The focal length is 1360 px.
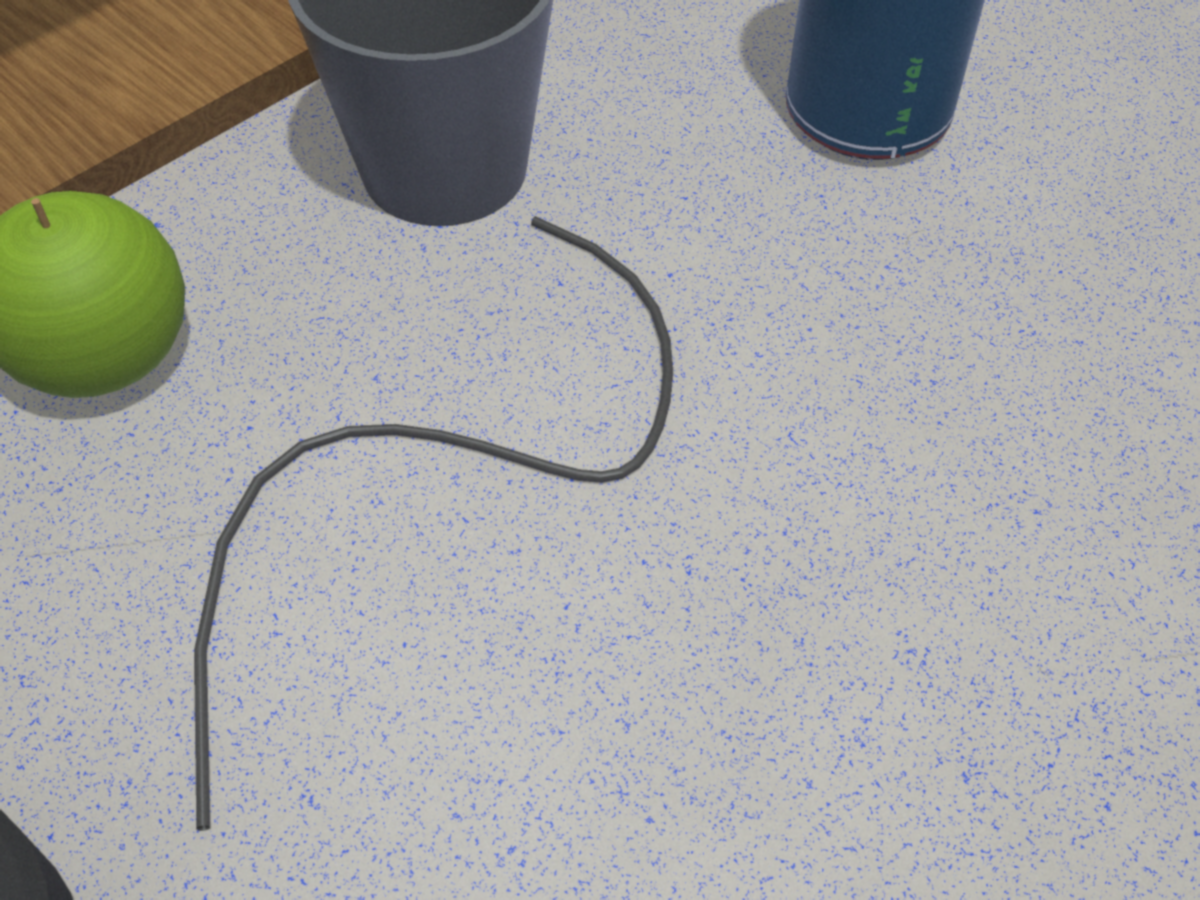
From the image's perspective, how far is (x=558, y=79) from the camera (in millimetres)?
553

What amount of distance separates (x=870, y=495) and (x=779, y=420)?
4.0 centimetres

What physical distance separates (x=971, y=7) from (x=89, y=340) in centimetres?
31.5

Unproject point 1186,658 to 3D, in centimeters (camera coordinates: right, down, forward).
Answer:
(17.2, 6.1, 39.8)

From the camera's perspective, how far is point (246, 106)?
53.4 cm

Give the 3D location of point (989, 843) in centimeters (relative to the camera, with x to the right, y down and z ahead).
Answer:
(10.5, 10.6, 36.5)

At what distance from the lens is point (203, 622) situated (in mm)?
399

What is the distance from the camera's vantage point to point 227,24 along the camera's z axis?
21.57 inches

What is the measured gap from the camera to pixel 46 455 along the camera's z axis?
440mm

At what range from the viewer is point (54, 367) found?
418 mm

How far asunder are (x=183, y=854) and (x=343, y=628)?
7.7 cm

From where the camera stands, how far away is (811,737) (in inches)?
15.06

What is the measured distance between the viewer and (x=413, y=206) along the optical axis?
1.620 ft

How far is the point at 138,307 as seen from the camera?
1.378 feet

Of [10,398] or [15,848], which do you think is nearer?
[15,848]

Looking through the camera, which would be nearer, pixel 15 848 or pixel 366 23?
pixel 15 848

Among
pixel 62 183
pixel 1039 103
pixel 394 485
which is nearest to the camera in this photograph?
pixel 394 485

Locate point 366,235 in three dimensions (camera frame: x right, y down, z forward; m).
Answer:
(-0.086, -0.079, 0.500)

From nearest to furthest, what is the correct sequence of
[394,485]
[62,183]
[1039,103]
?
[394,485] → [62,183] → [1039,103]

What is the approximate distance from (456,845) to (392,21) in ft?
0.99

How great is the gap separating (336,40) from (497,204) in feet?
0.31

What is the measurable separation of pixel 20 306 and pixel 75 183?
10.6cm
